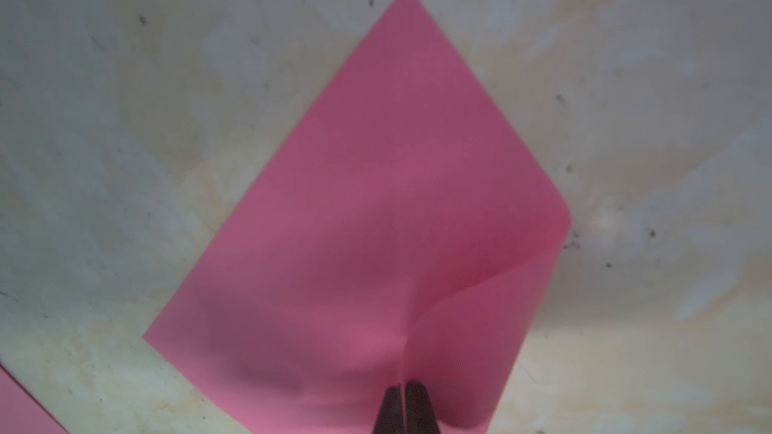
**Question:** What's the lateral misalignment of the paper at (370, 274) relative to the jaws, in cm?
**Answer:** left 1.3 cm

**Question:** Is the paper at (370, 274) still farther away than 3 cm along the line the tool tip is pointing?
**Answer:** no

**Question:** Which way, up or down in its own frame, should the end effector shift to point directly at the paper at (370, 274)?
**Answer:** up

